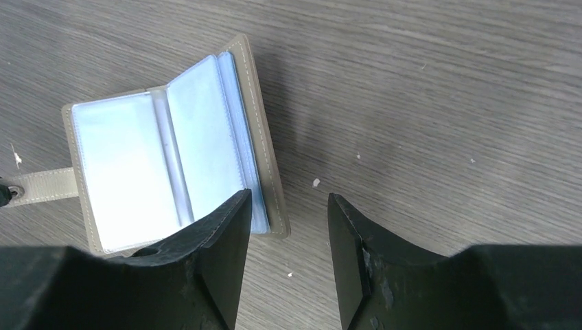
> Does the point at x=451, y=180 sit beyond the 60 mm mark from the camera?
Yes.
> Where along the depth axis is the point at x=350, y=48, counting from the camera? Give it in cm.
16.2
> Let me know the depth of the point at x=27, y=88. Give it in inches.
9.9
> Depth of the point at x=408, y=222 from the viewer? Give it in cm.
16.1
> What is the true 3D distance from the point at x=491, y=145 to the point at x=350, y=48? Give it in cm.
8.7
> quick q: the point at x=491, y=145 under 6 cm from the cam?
No.
